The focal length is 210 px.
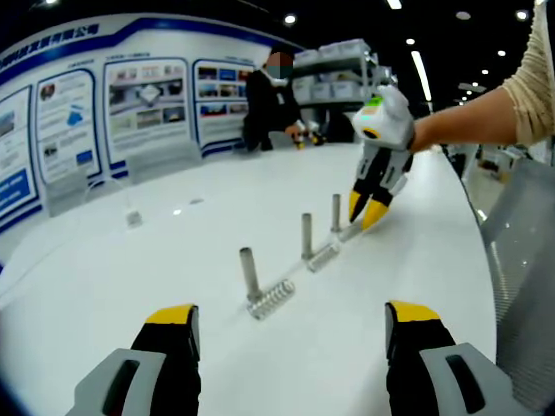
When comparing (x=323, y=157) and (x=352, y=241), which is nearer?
(x=352, y=241)

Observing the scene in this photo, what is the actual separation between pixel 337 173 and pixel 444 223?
0.417 meters

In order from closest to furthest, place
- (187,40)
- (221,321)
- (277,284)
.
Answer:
(221,321) → (277,284) → (187,40)

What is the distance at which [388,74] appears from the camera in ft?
7.933

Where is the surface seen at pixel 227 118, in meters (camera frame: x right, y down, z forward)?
(-0.607, -1.067, 2.336)

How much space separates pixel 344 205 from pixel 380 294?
250mm

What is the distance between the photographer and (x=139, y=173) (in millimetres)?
875

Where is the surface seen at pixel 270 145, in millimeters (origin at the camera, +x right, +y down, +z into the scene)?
(-53, -450, 1484)

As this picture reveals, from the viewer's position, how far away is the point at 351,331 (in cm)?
15.2

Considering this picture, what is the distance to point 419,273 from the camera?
20.1 cm

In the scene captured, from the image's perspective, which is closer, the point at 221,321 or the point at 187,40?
the point at 221,321

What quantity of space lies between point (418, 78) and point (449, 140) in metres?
4.470

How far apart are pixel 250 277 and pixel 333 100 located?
8.652 feet

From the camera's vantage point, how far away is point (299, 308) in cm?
18.6

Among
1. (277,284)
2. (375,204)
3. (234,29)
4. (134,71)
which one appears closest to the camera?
(277,284)

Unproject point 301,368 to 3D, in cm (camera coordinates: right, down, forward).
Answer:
(1.6, 12.0, 12.5)

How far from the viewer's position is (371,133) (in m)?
0.247

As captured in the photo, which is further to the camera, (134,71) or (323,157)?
(134,71)

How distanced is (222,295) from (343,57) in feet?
8.696

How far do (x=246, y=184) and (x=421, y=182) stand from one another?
53.5 centimetres

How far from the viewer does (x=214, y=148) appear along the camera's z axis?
2320 millimetres

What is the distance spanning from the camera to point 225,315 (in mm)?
182

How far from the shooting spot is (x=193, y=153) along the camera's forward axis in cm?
111.4
